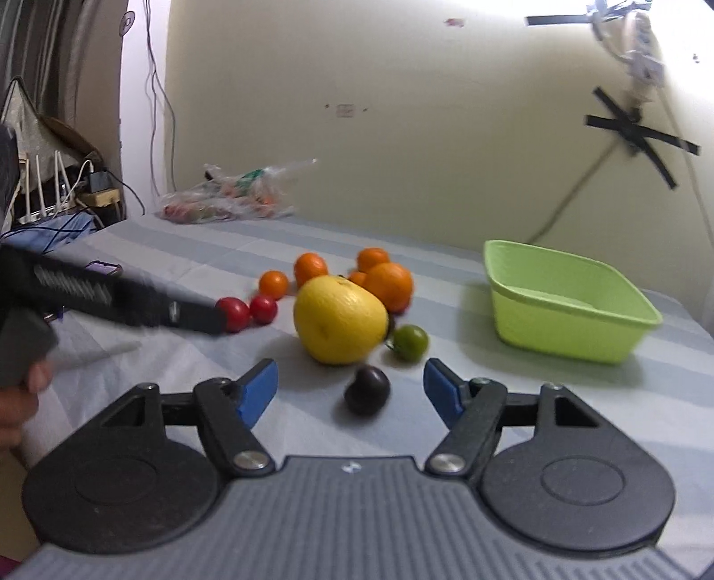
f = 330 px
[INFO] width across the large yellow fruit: 6.3 centimeters
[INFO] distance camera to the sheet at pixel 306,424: 18.1 centimeters
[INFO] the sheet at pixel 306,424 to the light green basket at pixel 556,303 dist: 18.4 centimeters
